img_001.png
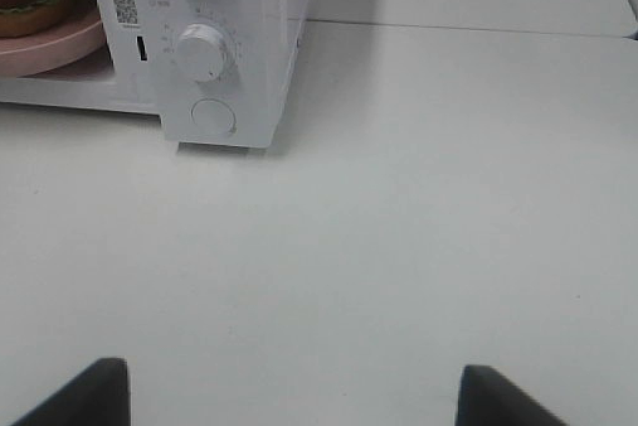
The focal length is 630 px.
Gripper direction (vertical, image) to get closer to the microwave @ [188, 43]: up.
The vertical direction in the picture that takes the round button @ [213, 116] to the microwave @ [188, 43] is up.
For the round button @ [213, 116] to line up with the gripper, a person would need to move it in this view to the right.
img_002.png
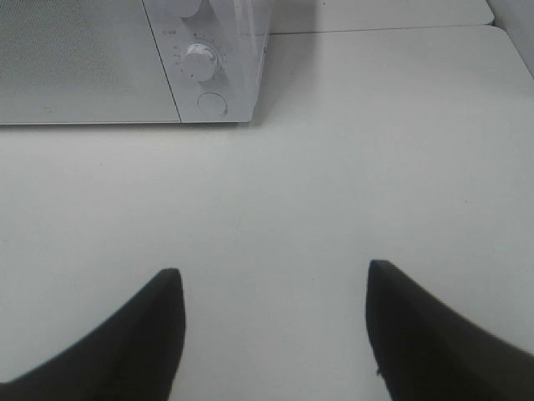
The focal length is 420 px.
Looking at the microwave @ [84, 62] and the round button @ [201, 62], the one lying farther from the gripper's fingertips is the microwave.
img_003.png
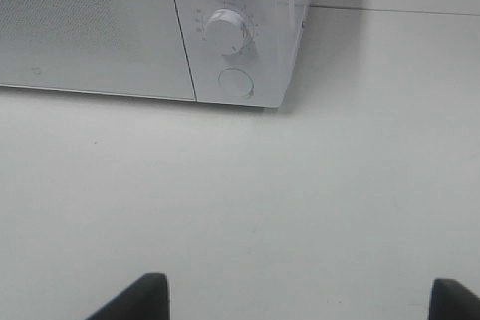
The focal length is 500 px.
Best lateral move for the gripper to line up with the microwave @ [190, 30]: left.
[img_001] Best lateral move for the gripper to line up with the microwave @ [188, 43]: left.
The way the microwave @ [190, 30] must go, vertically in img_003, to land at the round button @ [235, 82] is down.
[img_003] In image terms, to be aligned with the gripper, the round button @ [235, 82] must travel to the right.
